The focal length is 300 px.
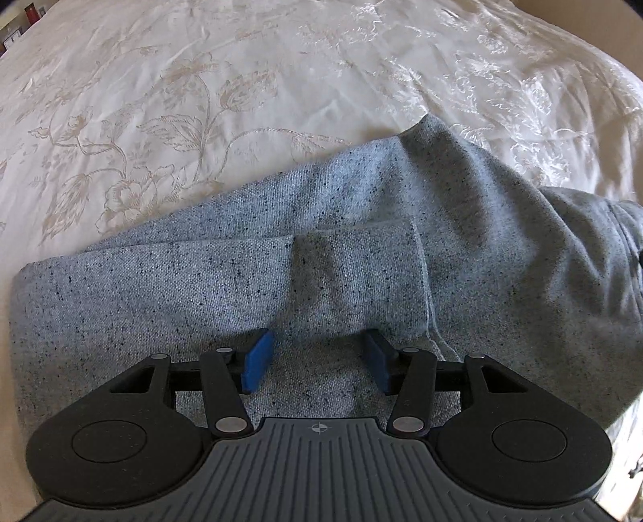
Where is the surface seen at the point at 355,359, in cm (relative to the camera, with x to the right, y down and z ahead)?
(1.6, 4.2, 13.6)

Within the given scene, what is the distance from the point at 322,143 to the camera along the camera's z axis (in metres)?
0.190

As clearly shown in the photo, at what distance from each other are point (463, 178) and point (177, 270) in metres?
0.169

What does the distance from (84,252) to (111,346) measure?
64 mm

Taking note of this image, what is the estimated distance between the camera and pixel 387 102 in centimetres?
21.3

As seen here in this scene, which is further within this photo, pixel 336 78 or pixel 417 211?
pixel 336 78

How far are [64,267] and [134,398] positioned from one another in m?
0.126

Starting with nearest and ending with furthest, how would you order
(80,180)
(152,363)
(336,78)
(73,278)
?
(152,363), (73,278), (80,180), (336,78)

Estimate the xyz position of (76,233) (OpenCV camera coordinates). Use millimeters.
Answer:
(-163, -24, 148)

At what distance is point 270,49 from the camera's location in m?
0.231

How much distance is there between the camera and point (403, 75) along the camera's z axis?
0.231m

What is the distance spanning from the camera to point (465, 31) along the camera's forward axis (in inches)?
11.29

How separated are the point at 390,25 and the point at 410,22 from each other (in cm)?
3.9

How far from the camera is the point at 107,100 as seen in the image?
0.194 m

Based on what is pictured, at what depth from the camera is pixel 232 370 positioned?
0.307 feet

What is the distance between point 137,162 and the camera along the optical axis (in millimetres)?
175

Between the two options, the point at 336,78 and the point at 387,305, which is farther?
the point at 336,78
